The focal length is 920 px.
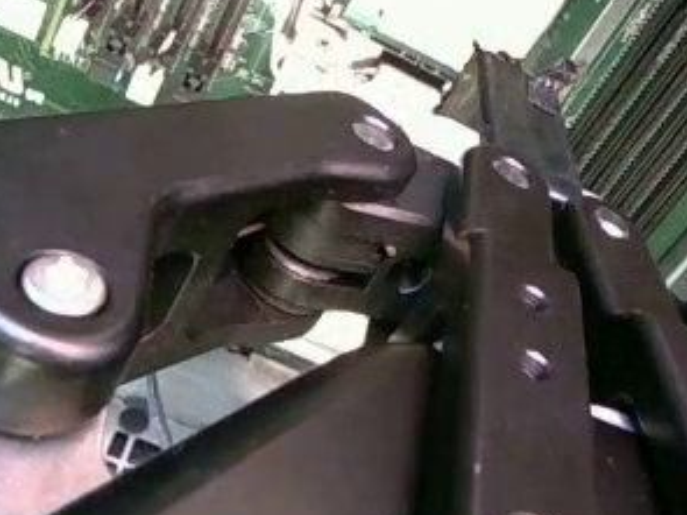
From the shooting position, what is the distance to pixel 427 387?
8.4 centimetres

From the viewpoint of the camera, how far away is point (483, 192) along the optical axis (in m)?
0.111

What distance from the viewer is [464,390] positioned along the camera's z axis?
7.7 centimetres

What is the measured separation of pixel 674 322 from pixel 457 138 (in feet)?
0.167

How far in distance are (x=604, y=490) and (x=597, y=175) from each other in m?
0.171

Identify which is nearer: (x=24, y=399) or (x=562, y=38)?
(x=24, y=399)

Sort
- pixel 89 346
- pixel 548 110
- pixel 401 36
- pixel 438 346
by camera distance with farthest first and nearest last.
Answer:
1. pixel 401 36
2. pixel 548 110
3. pixel 438 346
4. pixel 89 346

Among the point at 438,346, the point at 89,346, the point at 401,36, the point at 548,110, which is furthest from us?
the point at 401,36

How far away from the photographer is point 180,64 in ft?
0.756

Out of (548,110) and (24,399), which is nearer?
(24,399)

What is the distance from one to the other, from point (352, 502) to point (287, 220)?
4.4 centimetres

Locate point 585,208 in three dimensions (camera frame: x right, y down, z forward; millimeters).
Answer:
(33, -7, 125)

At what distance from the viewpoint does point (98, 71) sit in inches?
8.78

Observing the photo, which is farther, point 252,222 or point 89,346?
point 252,222

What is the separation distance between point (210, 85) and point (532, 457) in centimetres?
18.3

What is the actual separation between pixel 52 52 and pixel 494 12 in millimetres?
115

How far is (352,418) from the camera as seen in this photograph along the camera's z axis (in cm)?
7.7

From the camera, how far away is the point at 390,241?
0.111m

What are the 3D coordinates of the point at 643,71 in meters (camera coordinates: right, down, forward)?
(0.075, -0.047, 0.222)

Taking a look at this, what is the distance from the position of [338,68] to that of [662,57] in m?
0.081

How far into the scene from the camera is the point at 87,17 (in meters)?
0.219

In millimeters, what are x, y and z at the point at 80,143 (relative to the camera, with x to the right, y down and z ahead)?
(-24, -11, 87)

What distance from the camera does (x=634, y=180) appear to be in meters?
0.242
